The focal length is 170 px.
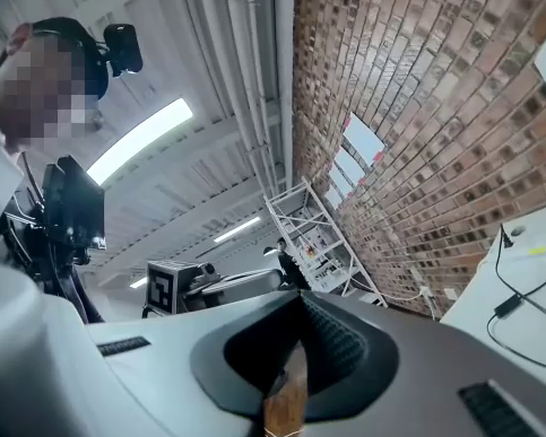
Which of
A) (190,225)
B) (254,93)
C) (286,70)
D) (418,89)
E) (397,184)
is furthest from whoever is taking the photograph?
(190,225)

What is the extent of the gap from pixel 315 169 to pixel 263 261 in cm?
372.1

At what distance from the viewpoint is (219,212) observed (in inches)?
133.32

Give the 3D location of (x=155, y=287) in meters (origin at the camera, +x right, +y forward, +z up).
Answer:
(-0.161, 0.210, -0.094)

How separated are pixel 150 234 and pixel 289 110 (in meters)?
3.591

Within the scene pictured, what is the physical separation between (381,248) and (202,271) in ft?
4.726

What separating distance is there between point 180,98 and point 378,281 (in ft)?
8.091

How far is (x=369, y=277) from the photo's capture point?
5.705ft

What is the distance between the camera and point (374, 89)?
22.78 inches

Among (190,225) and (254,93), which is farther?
(190,225)

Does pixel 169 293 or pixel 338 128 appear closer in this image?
pixel 169 293

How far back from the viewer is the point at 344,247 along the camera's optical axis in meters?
2.125

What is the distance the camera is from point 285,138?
2.172 m

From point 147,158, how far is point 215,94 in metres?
1.174

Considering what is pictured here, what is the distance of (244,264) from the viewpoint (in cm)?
496.5

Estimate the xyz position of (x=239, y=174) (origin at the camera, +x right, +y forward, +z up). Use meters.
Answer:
(-0.658, 3.194, 0.830)

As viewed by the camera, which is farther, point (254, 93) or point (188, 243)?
point (188, 243)

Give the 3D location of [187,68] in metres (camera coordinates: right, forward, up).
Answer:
(-0.873, 1.208, 1.371)

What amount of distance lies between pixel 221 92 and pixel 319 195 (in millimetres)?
1698

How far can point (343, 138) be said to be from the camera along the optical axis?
1029 millimetres

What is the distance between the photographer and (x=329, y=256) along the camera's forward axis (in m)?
3.166

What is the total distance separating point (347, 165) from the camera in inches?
45.07

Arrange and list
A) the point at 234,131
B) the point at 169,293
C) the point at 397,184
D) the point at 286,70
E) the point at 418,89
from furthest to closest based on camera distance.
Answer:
the point at 234,131
the point at 286,70
the point at 397,184
the point at 418,89
the point at 169,293
